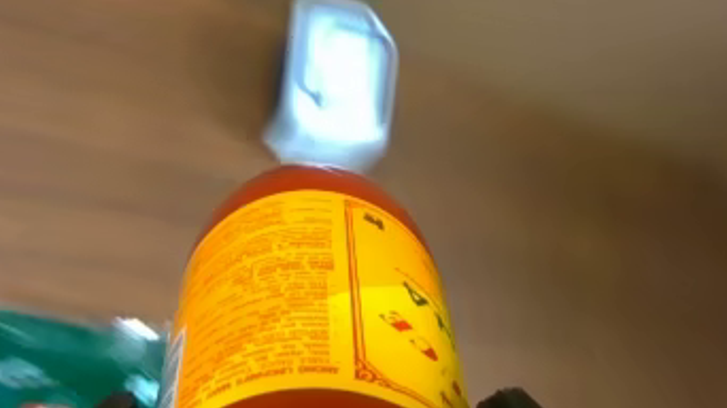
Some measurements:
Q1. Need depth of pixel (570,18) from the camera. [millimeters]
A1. The range from the camera to pixel (570,18) is 685mm.

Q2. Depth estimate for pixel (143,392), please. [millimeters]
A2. Measured from the camera, pixel (143,392) is 480mm away.

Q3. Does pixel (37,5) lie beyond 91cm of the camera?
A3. No

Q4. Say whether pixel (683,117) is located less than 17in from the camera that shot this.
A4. No

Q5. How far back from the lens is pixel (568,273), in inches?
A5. The camera sees pixel (568,273) at a depth of 30.1in.

